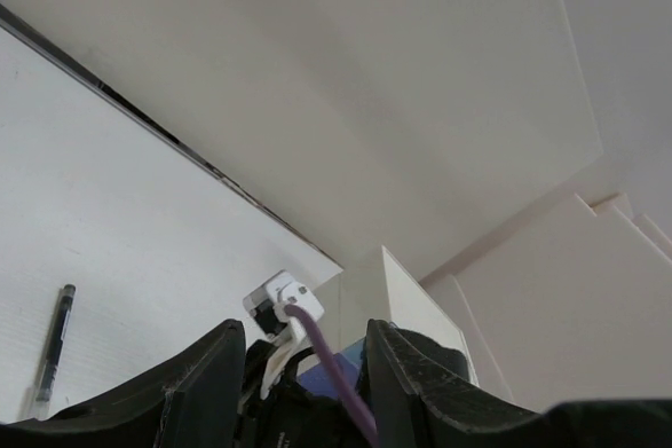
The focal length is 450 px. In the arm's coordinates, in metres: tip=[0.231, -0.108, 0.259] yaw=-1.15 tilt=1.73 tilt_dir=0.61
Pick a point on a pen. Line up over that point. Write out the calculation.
Pen: at (53, 347)
Going straight down, the gripper lands: below the picture
Error right in the picture ≈ -0.027 m
Error up in the picture ≈ 0.134 m
Picture right, in the arm's axes = (cos(yaw), sin(yaw)) = (cos(-1.15), sin(-1.15)) = (0.408, -0.913)
Picture up, in the arm's axes = (-sin(yaw), cos(yaw)) = (0.913, 0.408)
Move = error right * picture right + error up * picture up = -0.027 * (0.408, -0.913) + 0.134 * (0.913, 0.408) = (0.111, 0.079) m
Target = tip + move = (0.231, -0.108) + (0.111, 0.079) = (0.342, -0.029) m
Length of the move = sqrt(0.111^2 + 0.079^2) = 0.136 m
Lined up already (within 0.02 m)? 0.136 >= 0.02, so no
